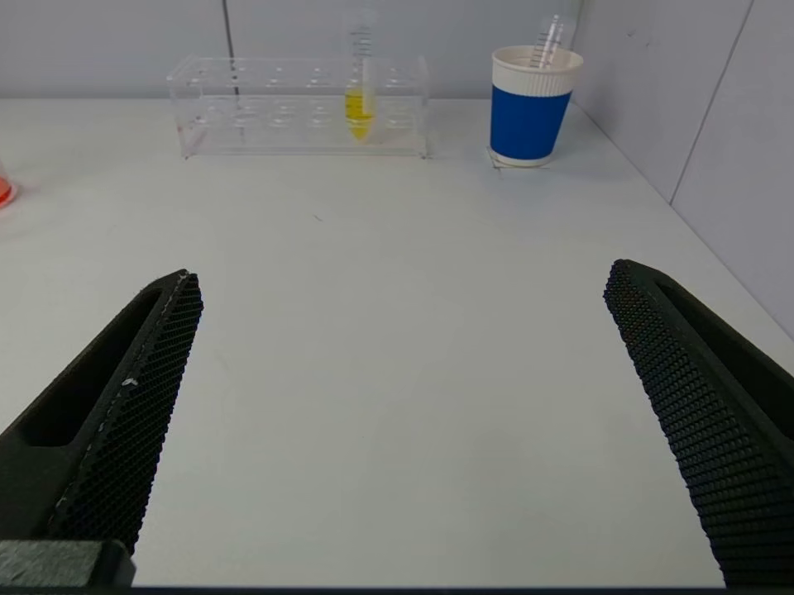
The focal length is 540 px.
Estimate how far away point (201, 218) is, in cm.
42.7
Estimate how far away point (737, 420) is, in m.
0.080
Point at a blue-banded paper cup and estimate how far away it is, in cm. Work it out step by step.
Location: (533, 89)
Edges: (534, 166), (537, 67)
Apparent size = √((537 − 534)² + (166 − 67)²) = 99 px
True size ≈ 9.0 cm
Depth = focal length × true size ÷ apparent size = 540 × 9.0 ÷ 99 = 49.1 cm
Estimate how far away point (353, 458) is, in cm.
25.4
